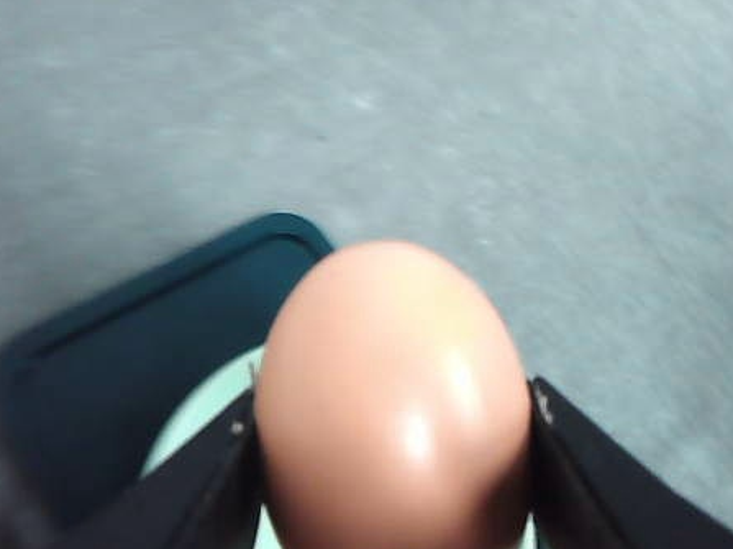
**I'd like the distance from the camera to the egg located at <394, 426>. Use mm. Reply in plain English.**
The egg located at <394, 426> sits about 98mm away.

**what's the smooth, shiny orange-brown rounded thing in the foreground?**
It looks like a brown egg.

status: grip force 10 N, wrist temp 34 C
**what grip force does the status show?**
10 N

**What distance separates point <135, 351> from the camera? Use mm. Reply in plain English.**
Approximately 345mm.

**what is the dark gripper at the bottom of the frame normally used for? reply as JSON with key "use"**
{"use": "grasping and holding objects"}

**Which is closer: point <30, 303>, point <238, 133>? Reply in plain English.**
It looks like point <30, 303> is nearer.

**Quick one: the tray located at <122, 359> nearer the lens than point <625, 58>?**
Yes.

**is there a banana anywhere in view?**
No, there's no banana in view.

